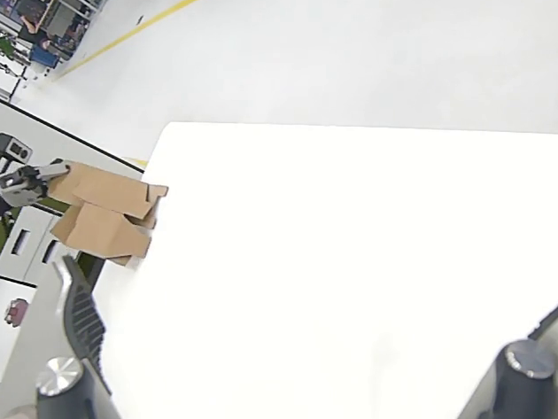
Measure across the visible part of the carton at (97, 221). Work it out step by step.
Real span ~ 14.5 cm
Edge pixels: (87, 253), (113, 173)
Span in pixels = sqrt((113 - 87)**2 + (253 - 173)**2) = 84 px
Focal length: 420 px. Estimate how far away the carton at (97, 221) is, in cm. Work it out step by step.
Depth = focal length * real span / span in pixels = 420 * 14.5 / 84 = 72.5 cm
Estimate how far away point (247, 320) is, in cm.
46.4
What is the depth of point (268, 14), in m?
2.18
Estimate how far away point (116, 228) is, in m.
0.70
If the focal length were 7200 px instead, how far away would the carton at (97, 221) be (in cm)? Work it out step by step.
Depth = focal length * real span / span in pixels = 7200 * 14.5 / 84 = 1242.9 cm
